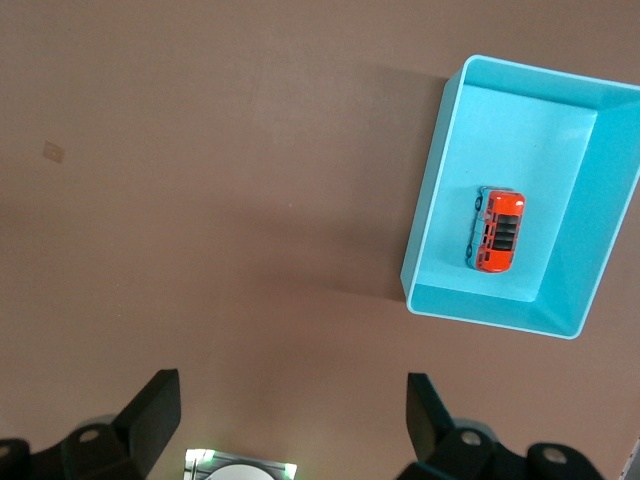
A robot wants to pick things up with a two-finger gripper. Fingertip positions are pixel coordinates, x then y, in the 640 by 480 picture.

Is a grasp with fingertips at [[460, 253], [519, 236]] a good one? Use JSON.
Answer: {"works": true}

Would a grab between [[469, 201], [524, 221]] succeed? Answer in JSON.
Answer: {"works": true}

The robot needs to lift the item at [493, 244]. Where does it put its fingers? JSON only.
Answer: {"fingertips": [[462, 230], [524, 228]]}

